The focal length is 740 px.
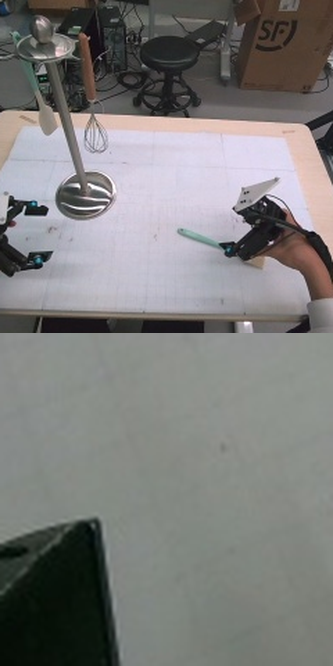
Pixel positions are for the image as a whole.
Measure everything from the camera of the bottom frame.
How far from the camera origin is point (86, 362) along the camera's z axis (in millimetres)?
210

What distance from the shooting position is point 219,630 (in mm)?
176

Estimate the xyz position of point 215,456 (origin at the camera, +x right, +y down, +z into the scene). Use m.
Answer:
(0.013, -0.011, 0.191)

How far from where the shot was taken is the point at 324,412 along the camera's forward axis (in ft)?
0.612

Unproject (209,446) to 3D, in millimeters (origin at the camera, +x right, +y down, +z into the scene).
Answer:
(11, -13, 192)

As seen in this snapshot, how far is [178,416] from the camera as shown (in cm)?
19.8

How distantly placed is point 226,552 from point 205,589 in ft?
0.033

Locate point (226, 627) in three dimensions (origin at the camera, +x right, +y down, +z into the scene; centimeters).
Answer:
(1.4, 3.0, 17.6)

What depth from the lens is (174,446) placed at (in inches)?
7.67

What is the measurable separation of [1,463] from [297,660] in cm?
9.1

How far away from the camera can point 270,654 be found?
0.170 meters

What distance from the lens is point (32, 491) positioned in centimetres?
20.2

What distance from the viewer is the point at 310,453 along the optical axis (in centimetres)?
18.4

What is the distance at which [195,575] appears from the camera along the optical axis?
0.182 metres
